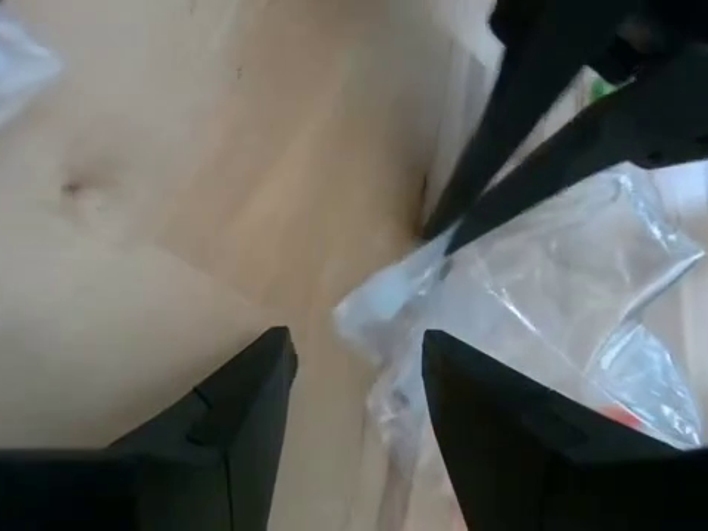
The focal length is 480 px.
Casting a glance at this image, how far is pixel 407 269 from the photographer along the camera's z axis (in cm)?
13.8

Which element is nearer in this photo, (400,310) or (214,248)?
(214,248)

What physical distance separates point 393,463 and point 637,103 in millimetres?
106

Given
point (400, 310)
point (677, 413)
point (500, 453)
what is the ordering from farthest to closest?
point (677, 413) → point (400, 310) → point (500, 453)

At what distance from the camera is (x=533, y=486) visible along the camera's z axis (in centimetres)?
6.3

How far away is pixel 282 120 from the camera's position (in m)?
0.124

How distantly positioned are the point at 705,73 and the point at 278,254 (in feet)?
0.351

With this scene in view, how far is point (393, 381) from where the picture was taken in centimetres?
12.6

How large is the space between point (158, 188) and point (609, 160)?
11.0 centimetres

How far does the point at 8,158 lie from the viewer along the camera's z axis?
84 millimetres

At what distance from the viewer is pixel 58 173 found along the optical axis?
0.292 feet

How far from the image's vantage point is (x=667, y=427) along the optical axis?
191 millimetres

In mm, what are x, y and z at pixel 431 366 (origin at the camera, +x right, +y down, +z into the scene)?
(15, 20, 97)

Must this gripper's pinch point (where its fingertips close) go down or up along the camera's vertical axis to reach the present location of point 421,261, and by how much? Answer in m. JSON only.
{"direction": "up", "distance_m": 0.021}

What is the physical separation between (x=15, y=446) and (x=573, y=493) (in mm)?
84

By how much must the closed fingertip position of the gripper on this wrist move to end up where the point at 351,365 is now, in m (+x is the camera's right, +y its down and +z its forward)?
(-0.001, 0.005, 0.009)

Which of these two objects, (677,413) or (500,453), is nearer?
(500,453)

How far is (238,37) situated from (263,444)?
0.100m

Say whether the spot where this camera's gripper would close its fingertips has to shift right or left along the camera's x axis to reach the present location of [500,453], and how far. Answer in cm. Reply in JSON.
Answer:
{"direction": "right", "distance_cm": 2.1}

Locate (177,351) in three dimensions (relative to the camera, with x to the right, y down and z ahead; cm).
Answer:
(-3.6, 1.8, 9.5)

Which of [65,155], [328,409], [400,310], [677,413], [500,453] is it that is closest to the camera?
[500,453]

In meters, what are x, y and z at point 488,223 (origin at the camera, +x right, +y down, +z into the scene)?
(0.037, -0.012, 0.137)

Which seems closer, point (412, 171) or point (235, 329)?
point (235, 329)

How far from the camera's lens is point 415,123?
0.154m

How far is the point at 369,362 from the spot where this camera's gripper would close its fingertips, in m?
0.014

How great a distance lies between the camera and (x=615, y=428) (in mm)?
64
